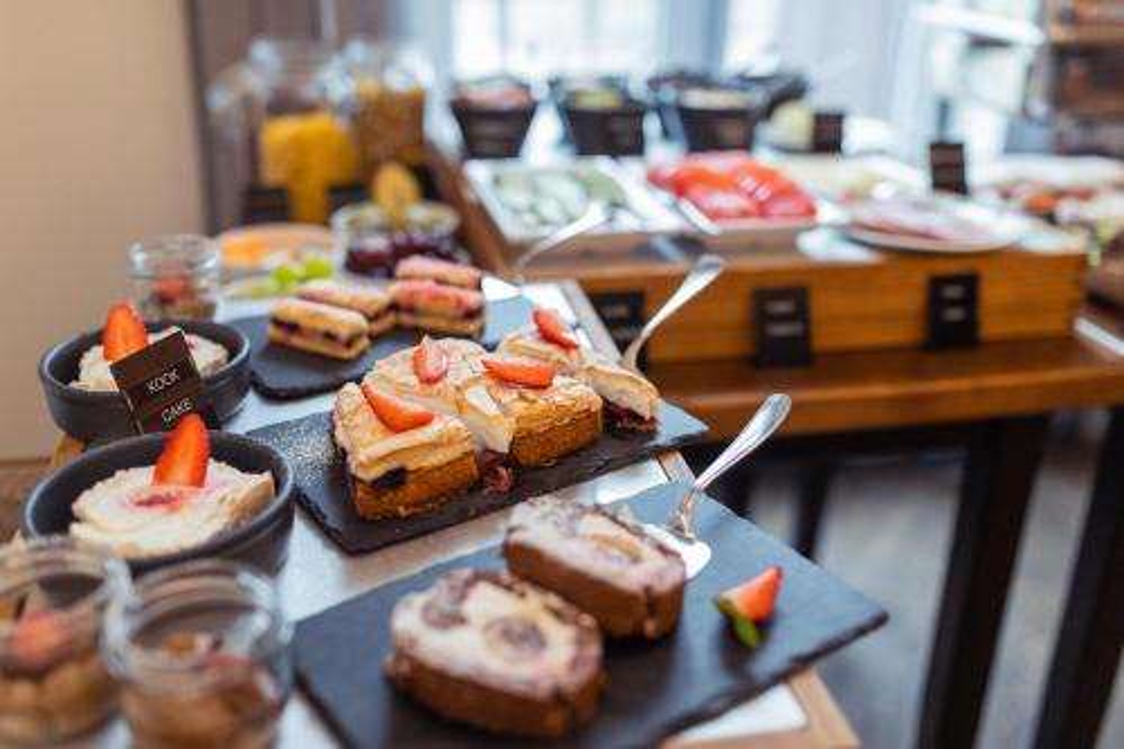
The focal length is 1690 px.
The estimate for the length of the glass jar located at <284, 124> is 0.19 m.
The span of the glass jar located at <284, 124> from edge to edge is 0.13 m.
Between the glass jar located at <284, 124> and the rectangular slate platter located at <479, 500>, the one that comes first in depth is the rectangular slate platter.
